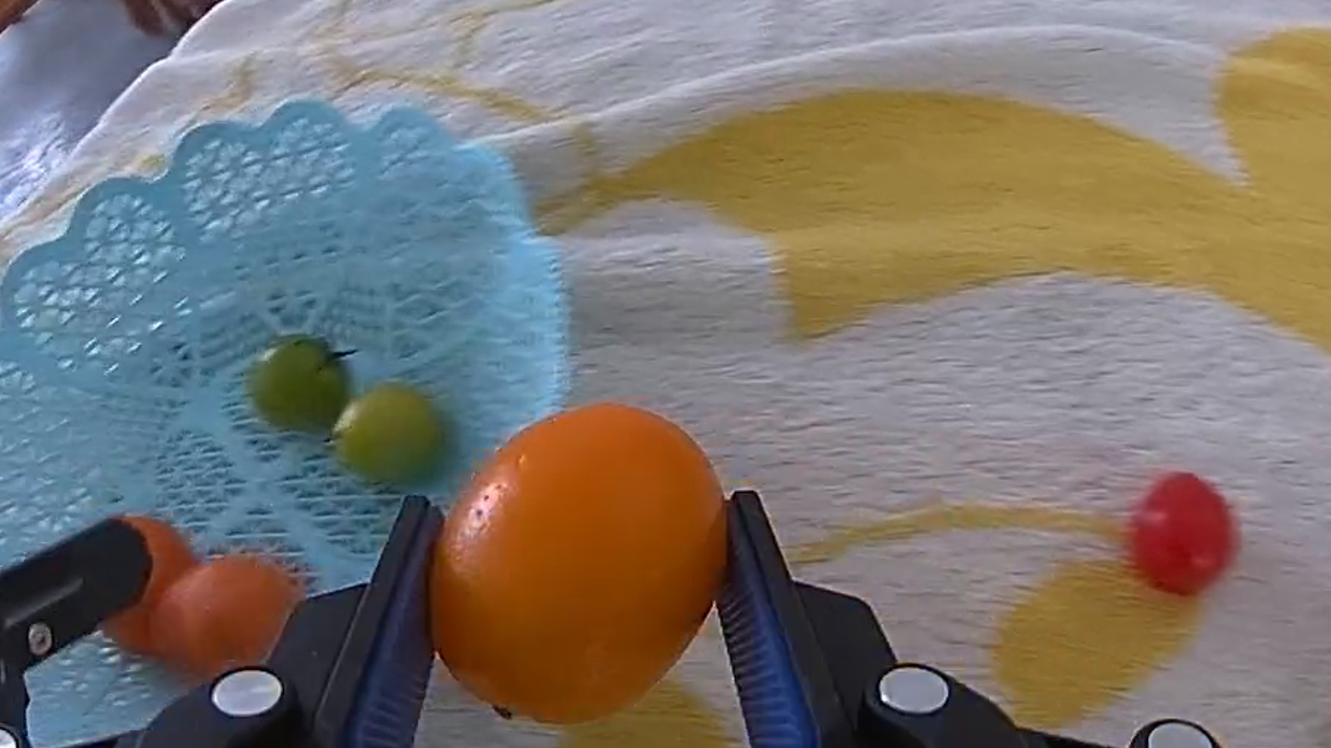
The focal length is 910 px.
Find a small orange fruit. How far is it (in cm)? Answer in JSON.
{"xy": [585, 549], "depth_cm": 9.8}
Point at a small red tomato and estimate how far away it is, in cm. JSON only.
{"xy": [1181, 529], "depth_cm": 16.6}
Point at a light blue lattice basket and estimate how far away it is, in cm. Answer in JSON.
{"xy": [387, 243], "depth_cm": 27.8}
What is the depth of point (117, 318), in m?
0.284
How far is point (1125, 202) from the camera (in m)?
0.245
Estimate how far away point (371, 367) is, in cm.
27.1
